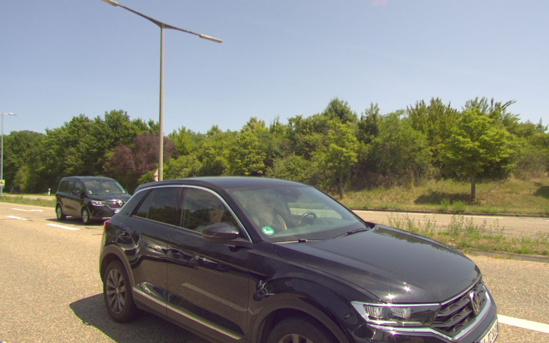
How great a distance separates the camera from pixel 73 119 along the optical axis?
63584 mm

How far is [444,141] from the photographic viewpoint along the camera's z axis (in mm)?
29972

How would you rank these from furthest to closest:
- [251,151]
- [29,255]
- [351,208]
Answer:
[251,151] > [29,255] > [351,208]

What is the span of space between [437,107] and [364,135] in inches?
296

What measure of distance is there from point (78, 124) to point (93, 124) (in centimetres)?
877

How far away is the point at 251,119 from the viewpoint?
180 feet

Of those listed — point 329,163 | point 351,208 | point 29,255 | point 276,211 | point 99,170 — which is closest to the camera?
point 351,208

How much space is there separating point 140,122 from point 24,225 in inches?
1574

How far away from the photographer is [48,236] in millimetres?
10792

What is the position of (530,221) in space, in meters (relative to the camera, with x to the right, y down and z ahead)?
(9.89, 1.87, 13.50)

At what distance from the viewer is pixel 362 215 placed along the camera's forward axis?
3.53m

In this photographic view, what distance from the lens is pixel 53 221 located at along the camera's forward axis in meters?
15.5

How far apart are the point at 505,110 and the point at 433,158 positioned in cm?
1251

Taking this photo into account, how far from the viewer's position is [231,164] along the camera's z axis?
34.3 metres

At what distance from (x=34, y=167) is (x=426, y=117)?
7360cm

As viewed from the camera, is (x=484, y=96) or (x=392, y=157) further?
(x=484, y=96)

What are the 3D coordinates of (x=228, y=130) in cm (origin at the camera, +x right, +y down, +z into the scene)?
(-620, -543, 4974)

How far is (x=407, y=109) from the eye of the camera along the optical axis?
3236cm

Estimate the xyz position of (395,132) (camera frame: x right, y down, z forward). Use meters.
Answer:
(9.67, -3.05, 28.29)

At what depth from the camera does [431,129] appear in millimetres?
30458

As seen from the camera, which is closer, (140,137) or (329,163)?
(329,163)

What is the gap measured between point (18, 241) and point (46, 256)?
113 inches
